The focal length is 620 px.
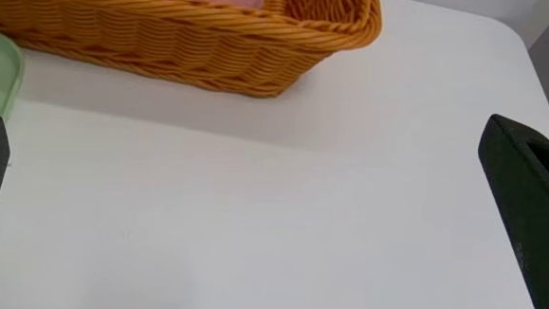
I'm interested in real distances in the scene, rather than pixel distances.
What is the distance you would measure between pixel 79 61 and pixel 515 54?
1.226 ft

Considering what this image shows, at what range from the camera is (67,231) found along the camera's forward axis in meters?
0.323

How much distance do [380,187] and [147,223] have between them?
158 mm

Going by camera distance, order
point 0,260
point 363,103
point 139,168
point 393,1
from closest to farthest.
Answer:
point 0,260, point 139,168, point 363,103, point 393,1

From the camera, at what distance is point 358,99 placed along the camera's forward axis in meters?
0.464

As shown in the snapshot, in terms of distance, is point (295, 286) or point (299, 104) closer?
point (295, 286)

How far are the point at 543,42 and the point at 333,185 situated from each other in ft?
1.195

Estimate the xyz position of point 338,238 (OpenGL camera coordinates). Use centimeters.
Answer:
(3.7, -5.0, -37.7)

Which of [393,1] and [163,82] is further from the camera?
[393,1]

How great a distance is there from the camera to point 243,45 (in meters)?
0.370

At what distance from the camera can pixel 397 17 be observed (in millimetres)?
551

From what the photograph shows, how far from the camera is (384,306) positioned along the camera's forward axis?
1.168ft

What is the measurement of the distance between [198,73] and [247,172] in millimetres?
76

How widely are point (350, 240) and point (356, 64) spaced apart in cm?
16.5

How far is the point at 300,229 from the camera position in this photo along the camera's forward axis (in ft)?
1.221

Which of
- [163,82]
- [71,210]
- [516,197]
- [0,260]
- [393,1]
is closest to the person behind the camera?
[516,197]

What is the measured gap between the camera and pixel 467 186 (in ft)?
1.442

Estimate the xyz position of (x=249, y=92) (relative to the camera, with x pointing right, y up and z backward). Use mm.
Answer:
(-18, 43, -427)

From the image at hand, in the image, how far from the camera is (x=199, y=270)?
33.4cm

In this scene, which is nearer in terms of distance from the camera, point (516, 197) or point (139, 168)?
point (516, 197)

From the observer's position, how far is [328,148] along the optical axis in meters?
0.423

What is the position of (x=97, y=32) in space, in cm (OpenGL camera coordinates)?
(-11.0, 7.6, -37.3)

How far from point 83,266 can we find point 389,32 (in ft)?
1.093
